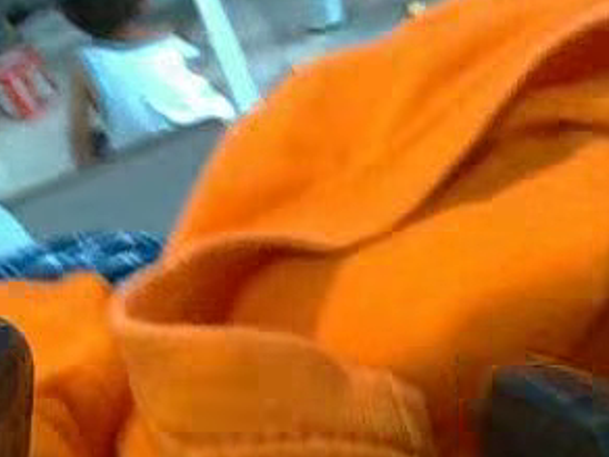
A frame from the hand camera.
(1) Checking: how far is point <497, 174> from my camera right now? Round it.
Solution: about 5 inches
(2) At what distance from the camera does point <380, 253> appear? Round it.
Solution: about 5 inches
(3) How far back is point <570, 295> relative to point <203, 439>, as seen by the camera? Round it.
Solution: about 1 inch
